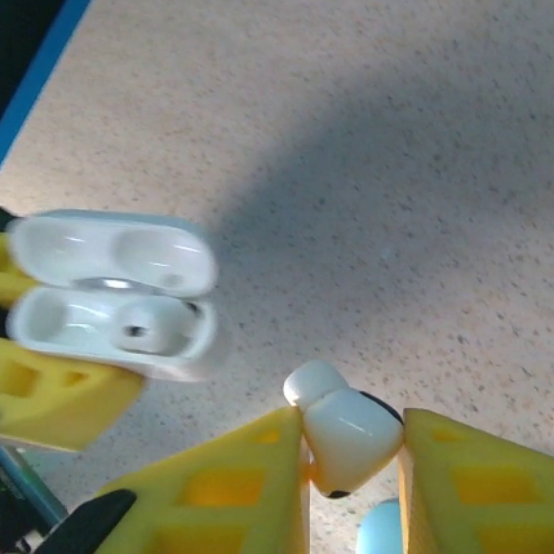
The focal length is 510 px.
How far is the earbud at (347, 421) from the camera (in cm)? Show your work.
Real size ~ 2.0 cm
Edges: (327, 363), (368, 479)
Size in pixels = sqrt((368 - 327)**2 + (479 - 363)**2) = 123 px
Distance = focal length * real size / size in pixels = 510 * 2.0 / 123 = 8.3 cm
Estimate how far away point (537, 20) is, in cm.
32.6
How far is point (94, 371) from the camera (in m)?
0.141
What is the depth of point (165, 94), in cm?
46.0
